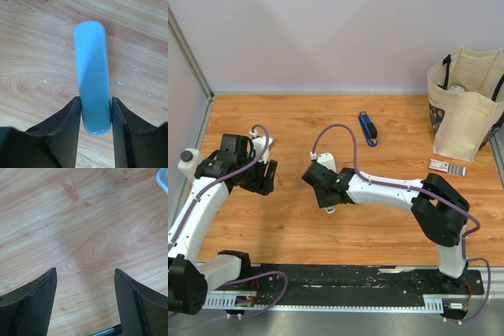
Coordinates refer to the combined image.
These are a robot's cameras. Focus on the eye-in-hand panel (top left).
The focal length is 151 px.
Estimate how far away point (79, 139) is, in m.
0.21
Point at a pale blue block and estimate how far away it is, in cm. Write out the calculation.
Pixel: (92, 67)
Edge pixels: (88, 21), (98, 134)
Span in the image = √((98 - 88)² + (134 - 21)²) = 113 px
True span ≈ 10.2 cm
Depth = focal length × true span / span in the image = 151 × 10.2 / 113 = 13.6 cm
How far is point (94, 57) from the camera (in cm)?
12.8
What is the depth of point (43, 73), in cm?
17.9
